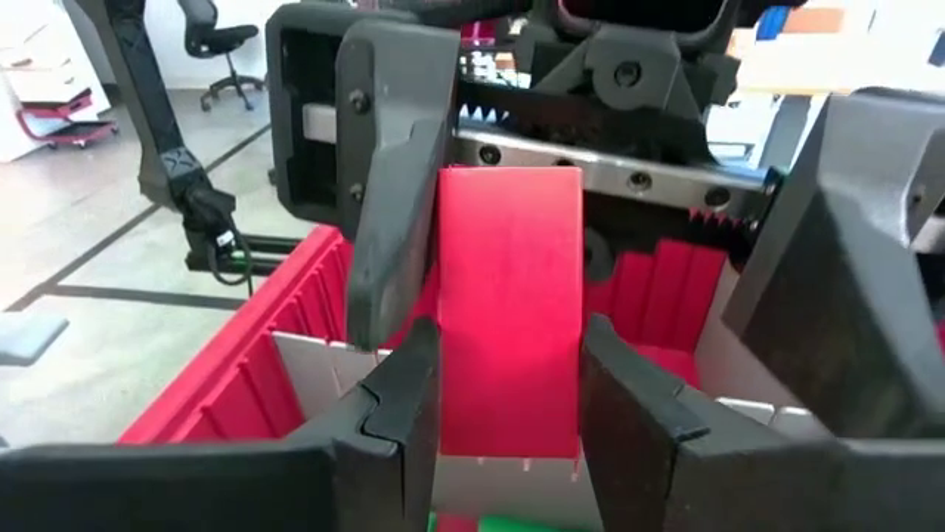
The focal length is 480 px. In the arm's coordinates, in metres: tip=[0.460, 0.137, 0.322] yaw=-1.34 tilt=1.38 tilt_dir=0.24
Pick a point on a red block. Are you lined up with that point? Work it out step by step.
Red block: at (510, 325)
Where the gripper would land if lowered vertically: (516, 347)
Error right in the image ~ -0.001 m
Error up in the image ~ -0.001 m
Image right, in the arm's axes = (cos(yaw), sin(yaw)) = (cos(-1.34), sin(-1.34)) = (0.229, -0.973)
Image up, in the arm's axes = (-sin(yaw), cos(yaw)) = (0.973, 0.229)
Move = error right * image right + error up * image up = -0.001 * (0.229, -0.973) + (-0.001) * (0.973, 0.229) = (-0.001, 0.001) m
New position = tip + move = (0.460, 0.137) + (-0.001, 0.001) = (0.459, 0.138) m
Length of the move = sqrt((-0.001)**2 + 0.001**2) = 0.001 m
Lined up (within 0.02 m)? 0.001 < 0.02, so yes
